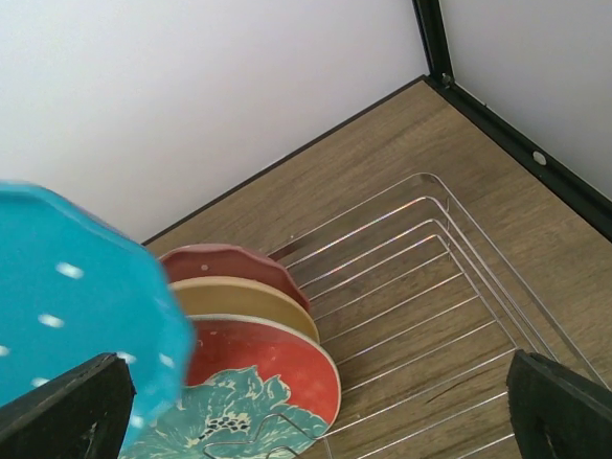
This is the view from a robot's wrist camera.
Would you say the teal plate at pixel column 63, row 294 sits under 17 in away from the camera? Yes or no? yes
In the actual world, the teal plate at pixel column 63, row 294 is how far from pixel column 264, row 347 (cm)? roughly 16.2 cm
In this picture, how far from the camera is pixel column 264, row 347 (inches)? Depth: 12.6 in.
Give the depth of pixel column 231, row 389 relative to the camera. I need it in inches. Pixel column 231, row 389 sits about 13.7 in away.
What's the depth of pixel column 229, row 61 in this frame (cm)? That's 60.4 cm.
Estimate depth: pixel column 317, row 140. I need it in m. Approximately 0.724 m.
